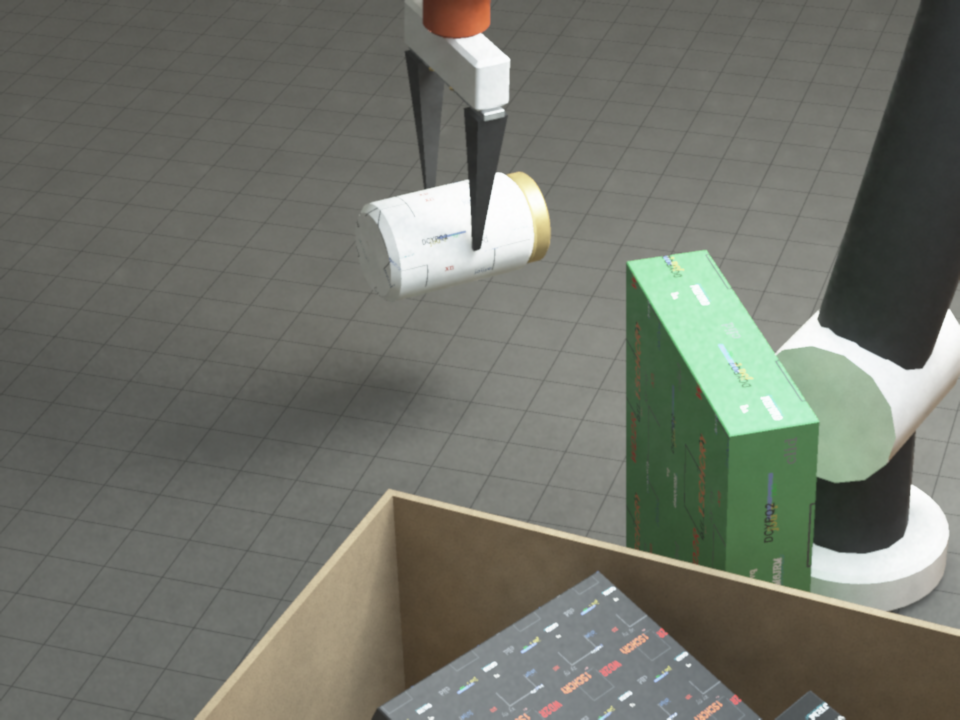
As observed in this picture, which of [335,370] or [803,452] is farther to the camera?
[335,370]

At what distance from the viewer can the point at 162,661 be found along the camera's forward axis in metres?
1.631

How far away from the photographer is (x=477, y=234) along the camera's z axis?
1729 millimetres

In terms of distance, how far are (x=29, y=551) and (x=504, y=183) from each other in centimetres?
45.7

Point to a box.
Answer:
[713,430]

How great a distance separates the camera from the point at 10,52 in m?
2.527

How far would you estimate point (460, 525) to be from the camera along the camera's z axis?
4.596ft

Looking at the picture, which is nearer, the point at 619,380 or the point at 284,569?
the point at 284,569

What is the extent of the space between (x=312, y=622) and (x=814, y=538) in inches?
18.30

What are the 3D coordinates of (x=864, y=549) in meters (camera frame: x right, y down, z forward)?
(0.275, 0.135, 1.650)

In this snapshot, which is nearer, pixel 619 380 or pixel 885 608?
pixel 885 608

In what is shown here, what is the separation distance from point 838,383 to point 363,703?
39.2 cm

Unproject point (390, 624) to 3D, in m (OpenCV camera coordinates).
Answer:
(-0.056, 0.166, 1.450)

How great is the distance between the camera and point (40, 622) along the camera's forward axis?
1673 millimetres

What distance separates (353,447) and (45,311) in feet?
1.198

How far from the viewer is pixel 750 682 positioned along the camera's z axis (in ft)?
4.475

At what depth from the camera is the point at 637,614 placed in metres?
1.321

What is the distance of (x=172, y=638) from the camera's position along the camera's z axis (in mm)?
1652
